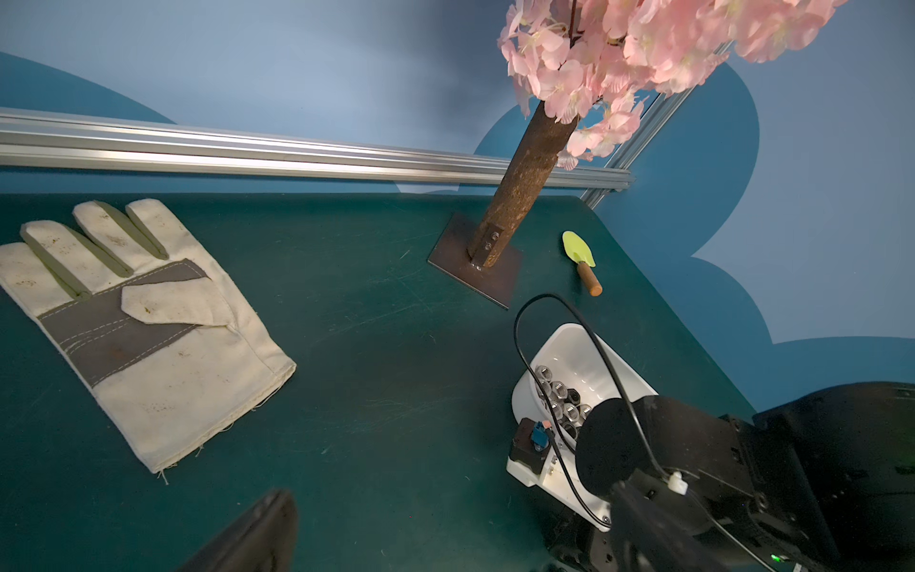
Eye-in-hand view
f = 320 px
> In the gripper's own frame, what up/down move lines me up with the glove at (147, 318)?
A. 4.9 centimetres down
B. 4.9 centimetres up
A.
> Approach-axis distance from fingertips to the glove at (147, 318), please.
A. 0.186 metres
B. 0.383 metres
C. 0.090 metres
A.
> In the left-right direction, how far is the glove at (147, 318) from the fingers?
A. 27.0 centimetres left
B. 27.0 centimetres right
A.
